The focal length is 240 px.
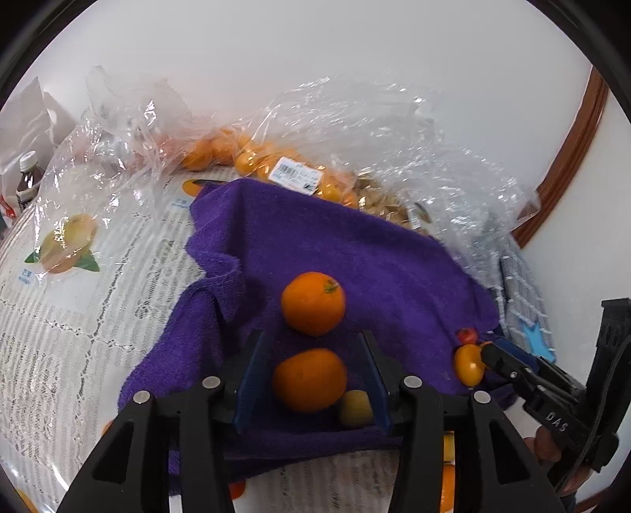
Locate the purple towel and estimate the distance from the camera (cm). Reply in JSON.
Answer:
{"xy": [355, 253], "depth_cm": 25.3}

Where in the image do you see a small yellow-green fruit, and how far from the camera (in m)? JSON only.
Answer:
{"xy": [356, 409], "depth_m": 0.122}

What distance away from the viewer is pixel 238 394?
0.219 ft

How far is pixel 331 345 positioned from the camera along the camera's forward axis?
0.548 feet

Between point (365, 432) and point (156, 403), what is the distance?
0.098 metres

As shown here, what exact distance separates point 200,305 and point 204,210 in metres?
0.103

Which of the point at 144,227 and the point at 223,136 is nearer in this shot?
the point at 144,227

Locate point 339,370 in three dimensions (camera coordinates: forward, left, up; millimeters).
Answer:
(124, -15, -52)

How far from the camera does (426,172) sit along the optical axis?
0.301 m

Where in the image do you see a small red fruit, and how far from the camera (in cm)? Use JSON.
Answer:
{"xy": [467, 336], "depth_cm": 21.2}

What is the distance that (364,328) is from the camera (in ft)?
0.623

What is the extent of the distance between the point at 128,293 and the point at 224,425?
0.126 m

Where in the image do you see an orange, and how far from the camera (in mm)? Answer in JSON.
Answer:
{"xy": [310, 380], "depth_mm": 115}

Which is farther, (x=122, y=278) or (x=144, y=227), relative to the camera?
(x=144, y=227)

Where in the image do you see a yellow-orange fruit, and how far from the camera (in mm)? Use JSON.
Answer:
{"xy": [468, 365], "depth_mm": 180}

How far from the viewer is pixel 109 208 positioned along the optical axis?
5.95 inches

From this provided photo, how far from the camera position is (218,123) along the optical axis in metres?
0.301

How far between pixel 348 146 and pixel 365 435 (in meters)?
0.329

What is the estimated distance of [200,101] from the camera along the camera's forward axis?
0.272m

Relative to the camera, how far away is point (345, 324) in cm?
18.5

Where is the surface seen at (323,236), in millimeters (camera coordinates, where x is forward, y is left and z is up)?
(241, -12, 38)

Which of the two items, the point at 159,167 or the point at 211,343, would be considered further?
the point at 159,167
